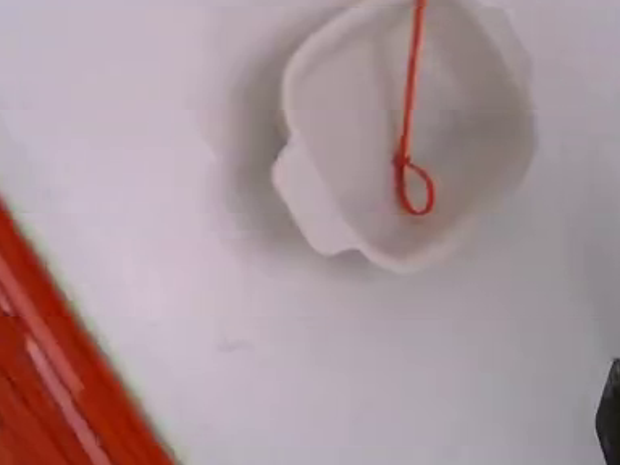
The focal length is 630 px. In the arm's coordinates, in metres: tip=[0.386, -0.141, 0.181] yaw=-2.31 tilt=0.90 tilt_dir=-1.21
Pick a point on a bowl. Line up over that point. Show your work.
Bowl: at (472, 105)
Spot straight below the gripper: (50, 381)
Gap right in the picture ≈ 0.267 m
Gap up in the picture ≈ 0.184 m
Picture right, in the arm's axes = (cos(yaw), sin(yaw)) = (cos(-2.31), sin(-2.31)) = (-0.674, -0.739)
Picture up, in the arm's axes = (-sin(yaw), cos(yaw)) = (0.739, -0.674)
Move = gap right × picture right + gap up × picture up = 0.267 × (-0.674, -0.739) + 0.184 × (0.739, -0.674) = (-0.044, -0.321) m
Target = tip + move = (0.386, -0.141) + (-0.044, -0.321) = (0.342, -0.462) m
Length of the move = √((-0.044)² + (-0.321)²) = 0.324 m
Lined up to begin with (within 0.02 m)? 0.324 ≥ 0.02, so no
